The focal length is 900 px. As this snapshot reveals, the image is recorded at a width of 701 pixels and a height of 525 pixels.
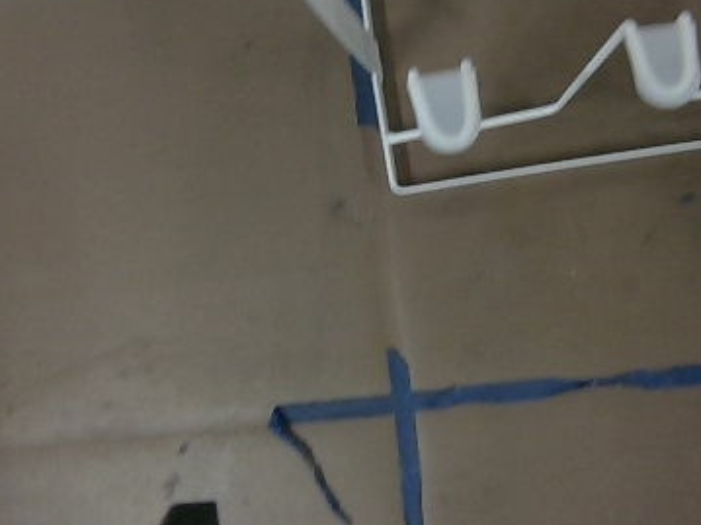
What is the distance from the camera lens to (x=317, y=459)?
447 millimetres

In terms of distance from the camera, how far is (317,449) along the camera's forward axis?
44.7 cm

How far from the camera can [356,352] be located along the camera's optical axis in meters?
0.441

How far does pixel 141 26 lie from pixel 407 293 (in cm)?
18.8

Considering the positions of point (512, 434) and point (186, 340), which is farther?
point (186, 340)

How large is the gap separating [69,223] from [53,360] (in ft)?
0.225

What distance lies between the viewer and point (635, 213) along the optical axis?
0.412 metres

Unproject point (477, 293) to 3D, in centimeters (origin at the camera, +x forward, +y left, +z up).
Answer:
(42.8, -6.0, -1.5)

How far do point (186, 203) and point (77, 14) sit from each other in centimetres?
11.2

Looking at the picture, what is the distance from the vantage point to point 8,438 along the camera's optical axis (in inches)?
18.78

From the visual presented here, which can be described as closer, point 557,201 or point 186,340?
point 557,201

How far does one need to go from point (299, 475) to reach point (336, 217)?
12.5 centimetres

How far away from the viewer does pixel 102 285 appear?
18.27 inches

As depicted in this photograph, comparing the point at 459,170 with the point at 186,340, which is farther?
the point at 186,340

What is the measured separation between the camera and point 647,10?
407 millimetres

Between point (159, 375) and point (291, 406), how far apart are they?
2.68 inches

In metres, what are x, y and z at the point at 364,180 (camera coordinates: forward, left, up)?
(0.436, -0.007, 0.040)

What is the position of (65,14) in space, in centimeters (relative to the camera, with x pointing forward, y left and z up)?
(46.2, 14.4, 12.6)

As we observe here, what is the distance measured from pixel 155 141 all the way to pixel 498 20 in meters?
0.180

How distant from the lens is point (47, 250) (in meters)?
0.469

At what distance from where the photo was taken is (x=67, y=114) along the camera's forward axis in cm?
46.4
